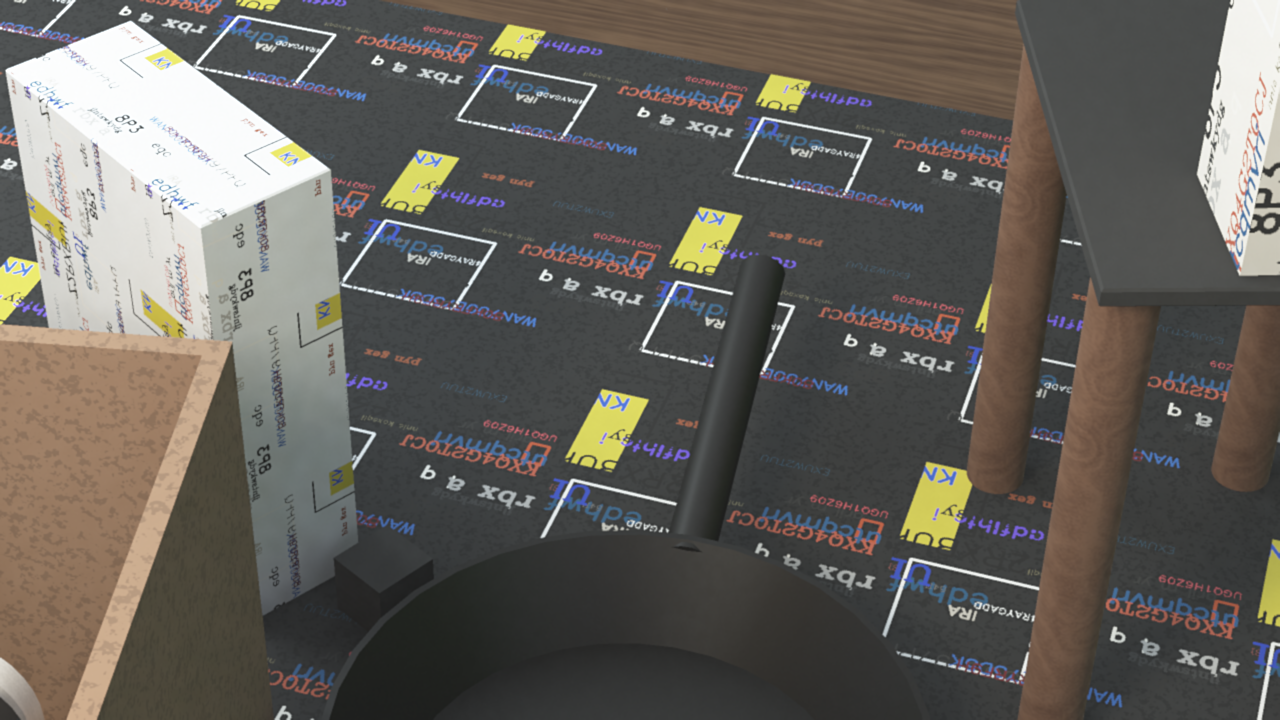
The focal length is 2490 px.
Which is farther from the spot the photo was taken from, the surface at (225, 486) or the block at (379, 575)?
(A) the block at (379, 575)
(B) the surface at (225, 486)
A
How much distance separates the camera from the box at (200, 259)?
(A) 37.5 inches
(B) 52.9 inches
A
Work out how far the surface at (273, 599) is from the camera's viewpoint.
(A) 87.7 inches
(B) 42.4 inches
B
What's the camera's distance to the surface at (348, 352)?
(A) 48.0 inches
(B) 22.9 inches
A
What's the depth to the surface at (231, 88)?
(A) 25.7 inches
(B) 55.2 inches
B
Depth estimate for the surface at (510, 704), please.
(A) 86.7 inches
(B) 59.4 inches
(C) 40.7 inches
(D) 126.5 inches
C
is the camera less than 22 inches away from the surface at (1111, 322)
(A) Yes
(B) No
B
